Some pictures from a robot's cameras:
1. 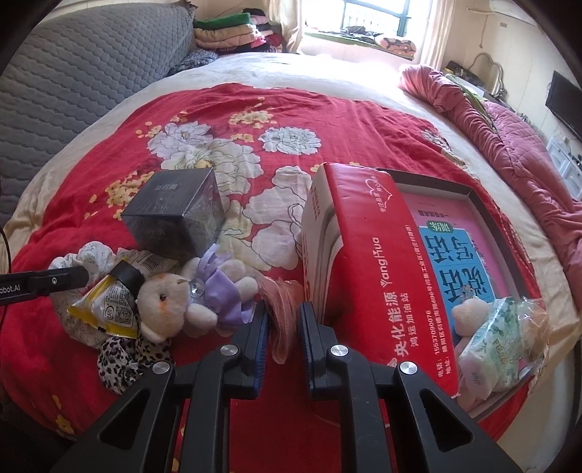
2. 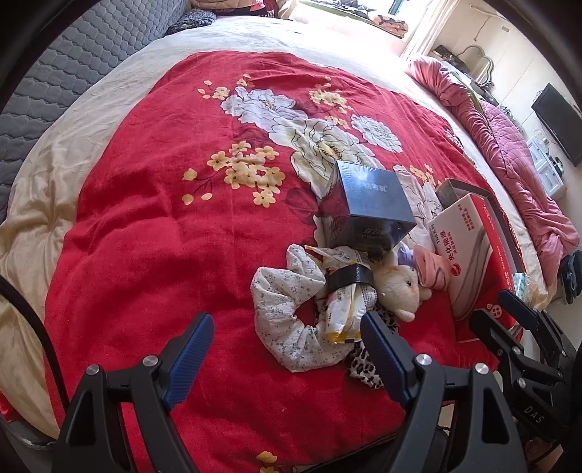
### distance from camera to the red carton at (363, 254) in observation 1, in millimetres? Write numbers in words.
one hundred nineteen millimetres

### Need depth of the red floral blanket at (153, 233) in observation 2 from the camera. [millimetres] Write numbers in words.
one hundred eighty-two millimetres

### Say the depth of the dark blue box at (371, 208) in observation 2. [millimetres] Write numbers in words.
one hundred eighty-six millimetres

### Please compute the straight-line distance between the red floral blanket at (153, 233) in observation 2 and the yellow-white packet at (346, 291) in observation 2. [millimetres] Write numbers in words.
one hundred eighty millimetres

